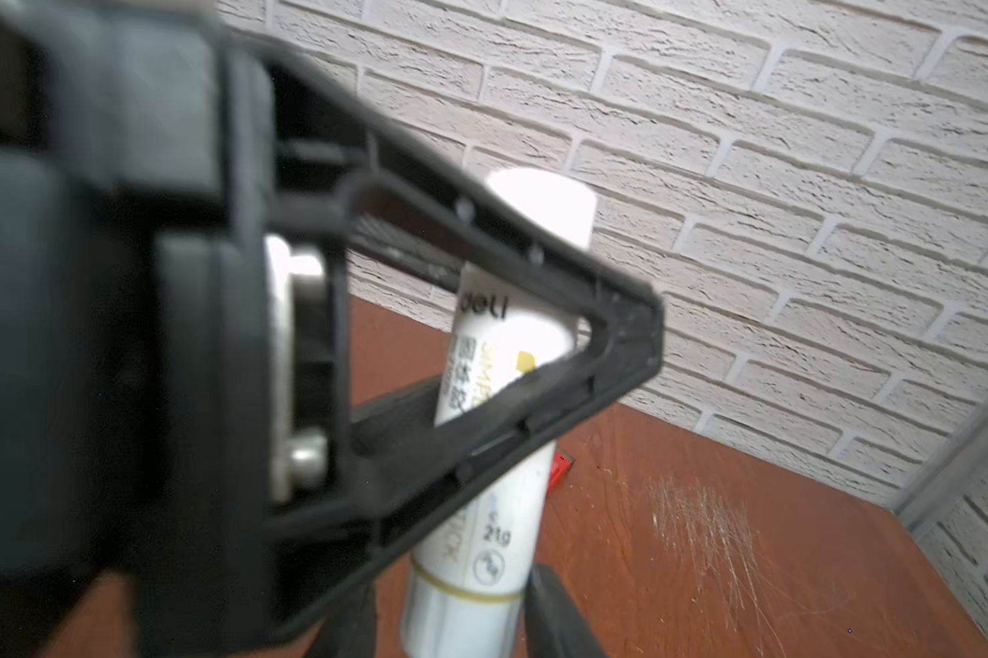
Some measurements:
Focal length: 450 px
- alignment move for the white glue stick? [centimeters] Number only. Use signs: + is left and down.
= [-0.5, -1.7]
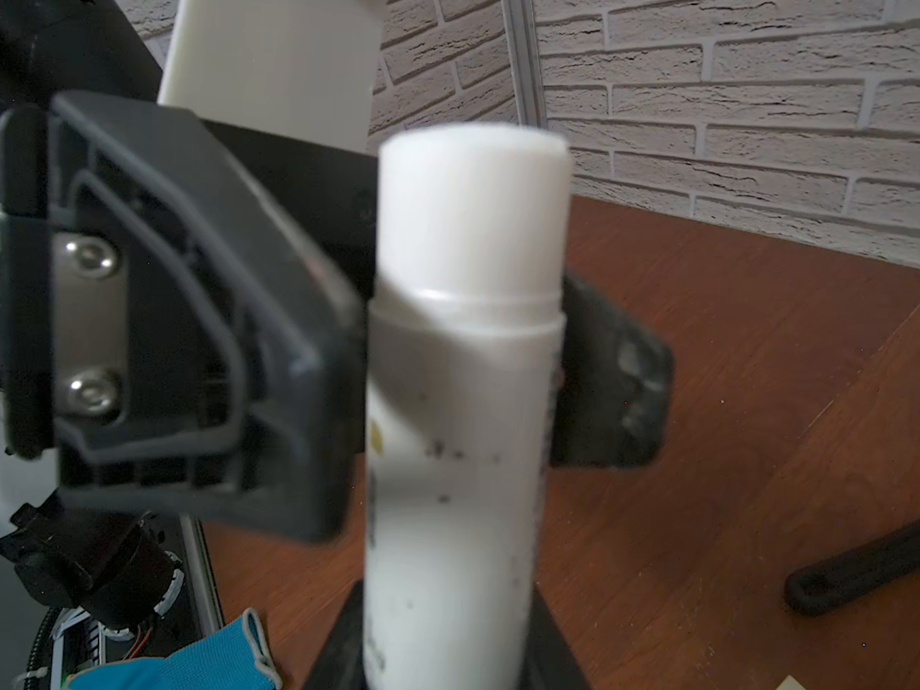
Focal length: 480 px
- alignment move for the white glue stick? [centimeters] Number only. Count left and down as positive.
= [-0.3, -6.7]
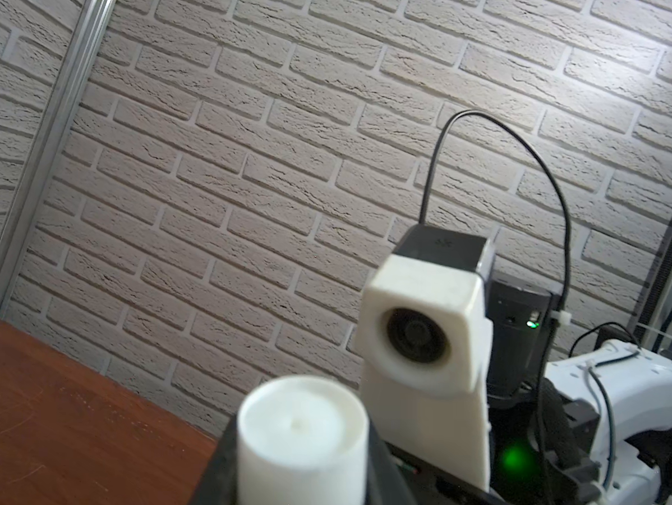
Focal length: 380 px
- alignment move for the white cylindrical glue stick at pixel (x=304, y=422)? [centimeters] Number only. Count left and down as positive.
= [-0.1, -2.3]
